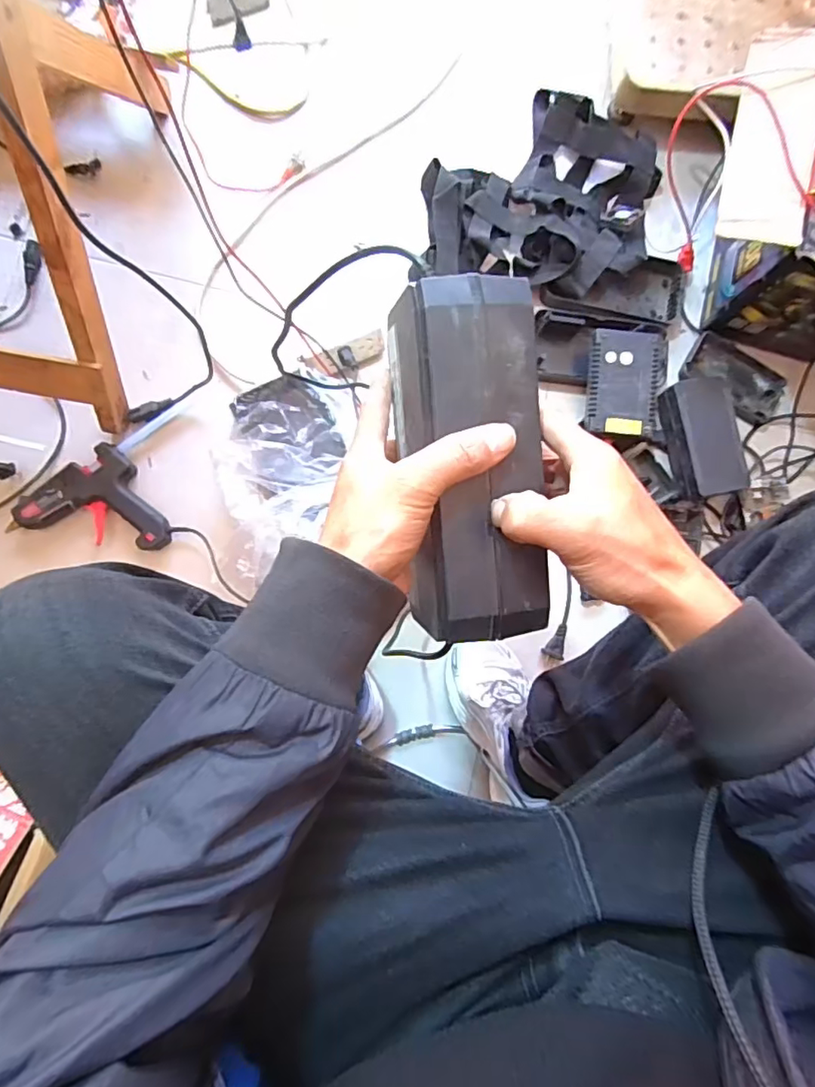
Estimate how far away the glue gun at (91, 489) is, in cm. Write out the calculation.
Opposite edges: (11, 510), (171, 539)
Real size ~ 22.6 cm
Size in pixels = sqrt((171 - 11)**2 + (539 - 510)**2) = 163 px
Focal length ~ 570 px
Distance from the camera = focal length * real size / size in pixels = 570 * 22.6 / 163 = 79.0 cm
